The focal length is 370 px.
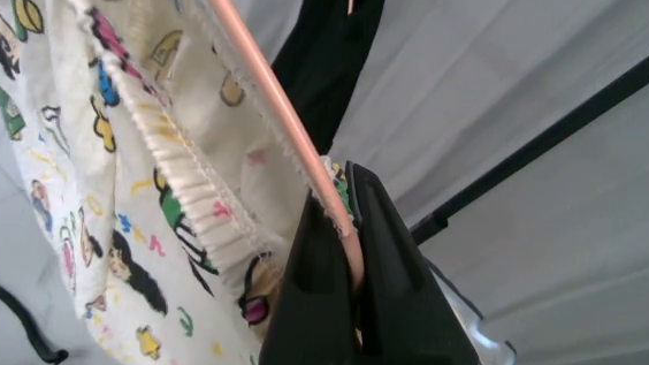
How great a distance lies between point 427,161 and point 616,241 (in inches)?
22.53

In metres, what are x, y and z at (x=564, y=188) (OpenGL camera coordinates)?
(0.691, -0.016, -1.088)

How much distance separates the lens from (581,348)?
1256 mm

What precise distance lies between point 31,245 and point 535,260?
1492mm

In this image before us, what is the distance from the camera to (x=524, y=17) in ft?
3.019

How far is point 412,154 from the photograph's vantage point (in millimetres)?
1303

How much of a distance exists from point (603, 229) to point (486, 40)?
0.635 m

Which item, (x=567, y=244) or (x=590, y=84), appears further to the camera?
(x=567, y=244)

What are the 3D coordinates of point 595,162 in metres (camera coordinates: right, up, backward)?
(0.724, 0.052, -1.011)

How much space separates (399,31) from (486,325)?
3.747ft

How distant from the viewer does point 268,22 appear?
1.415 metres

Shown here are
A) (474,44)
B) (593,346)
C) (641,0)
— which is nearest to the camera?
(641,0)

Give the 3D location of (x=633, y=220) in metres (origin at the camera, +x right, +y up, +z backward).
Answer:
(0.835, -0.103, -1.022)

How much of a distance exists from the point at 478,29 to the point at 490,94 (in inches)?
7.10

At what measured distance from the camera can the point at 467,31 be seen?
1.010 meters

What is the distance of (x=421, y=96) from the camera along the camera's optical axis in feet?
3.879

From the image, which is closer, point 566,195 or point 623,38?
point 623,38

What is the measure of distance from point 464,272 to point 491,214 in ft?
0.985

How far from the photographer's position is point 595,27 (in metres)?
0.852

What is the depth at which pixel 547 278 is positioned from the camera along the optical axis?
1248 millimetres

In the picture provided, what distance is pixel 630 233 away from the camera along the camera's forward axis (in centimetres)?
103.9

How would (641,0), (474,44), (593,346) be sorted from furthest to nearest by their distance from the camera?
(593,346), (474,44), (641,0)

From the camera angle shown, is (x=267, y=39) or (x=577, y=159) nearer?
(x=577, y=159)
